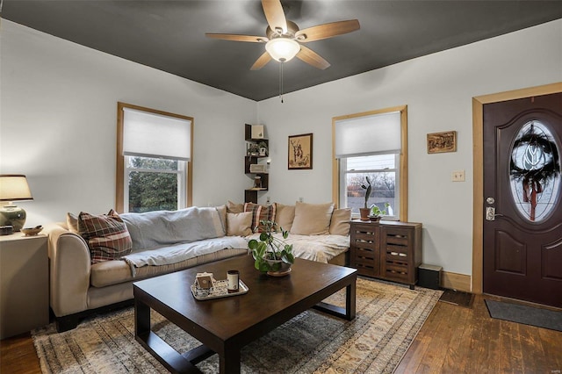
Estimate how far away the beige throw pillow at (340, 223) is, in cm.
398.2
